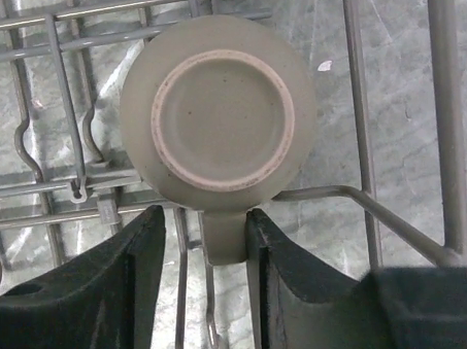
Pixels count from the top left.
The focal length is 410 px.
What gripper opening do I need for the beige cup in cm? Leave out the unit. -> 6.0
What's the depth to the beige cup in cm? Leave out the unit. -> 11.9
